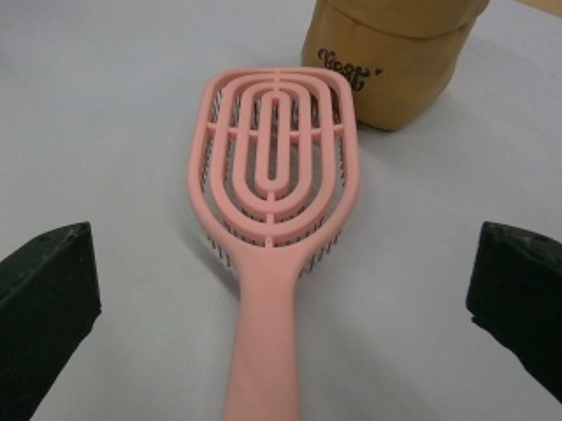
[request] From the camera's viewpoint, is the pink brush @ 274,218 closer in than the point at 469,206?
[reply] yes
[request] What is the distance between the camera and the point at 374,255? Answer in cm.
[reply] 17.8 centimeters
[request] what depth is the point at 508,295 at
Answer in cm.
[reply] 7.4 centimeters
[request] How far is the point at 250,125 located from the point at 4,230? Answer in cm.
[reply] 13.6 centimeters
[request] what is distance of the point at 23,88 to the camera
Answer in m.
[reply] 0.242 meters
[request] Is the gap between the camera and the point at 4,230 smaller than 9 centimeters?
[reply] no
